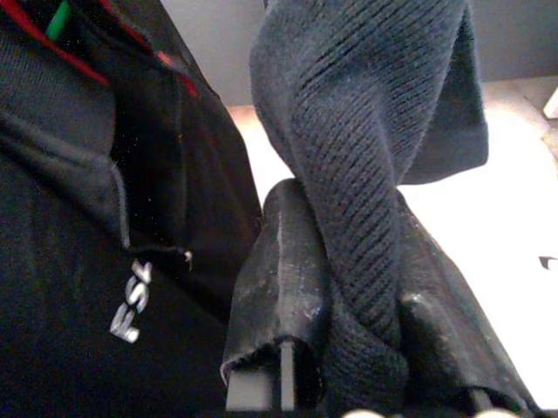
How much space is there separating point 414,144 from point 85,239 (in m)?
0.136

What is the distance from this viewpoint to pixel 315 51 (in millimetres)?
61

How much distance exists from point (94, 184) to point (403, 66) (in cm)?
12.6

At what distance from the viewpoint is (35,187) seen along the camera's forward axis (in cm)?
12.9

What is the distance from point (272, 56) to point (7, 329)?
12.1 cm

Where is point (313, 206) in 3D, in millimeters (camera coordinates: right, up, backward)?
(6, 0, -62)

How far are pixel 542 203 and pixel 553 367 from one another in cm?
36.2

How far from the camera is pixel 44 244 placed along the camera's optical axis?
0.128 metres

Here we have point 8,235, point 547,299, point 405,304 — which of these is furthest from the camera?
point 547,299

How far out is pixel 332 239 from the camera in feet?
0.194

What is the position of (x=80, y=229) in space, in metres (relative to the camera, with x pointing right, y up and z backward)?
(-0.083, -0.010, -0.145)

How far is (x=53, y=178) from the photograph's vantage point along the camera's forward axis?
13.4cm

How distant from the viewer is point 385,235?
57 millimetres

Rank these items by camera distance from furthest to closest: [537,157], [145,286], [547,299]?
[537,157] → [547,299] → [145,286]

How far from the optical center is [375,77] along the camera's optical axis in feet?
0.201

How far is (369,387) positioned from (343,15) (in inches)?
2.47

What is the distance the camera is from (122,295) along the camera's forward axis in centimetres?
16.4

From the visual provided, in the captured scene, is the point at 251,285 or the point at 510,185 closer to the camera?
the point at 251,285

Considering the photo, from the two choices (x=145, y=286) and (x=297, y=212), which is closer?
(x=297, y=212)

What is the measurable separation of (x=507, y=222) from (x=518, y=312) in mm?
205

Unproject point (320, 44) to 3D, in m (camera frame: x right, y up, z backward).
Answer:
(0.007, 0.028, -0.061)

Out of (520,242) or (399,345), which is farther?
(520,242)

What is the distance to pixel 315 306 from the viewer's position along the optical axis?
0.053 meters
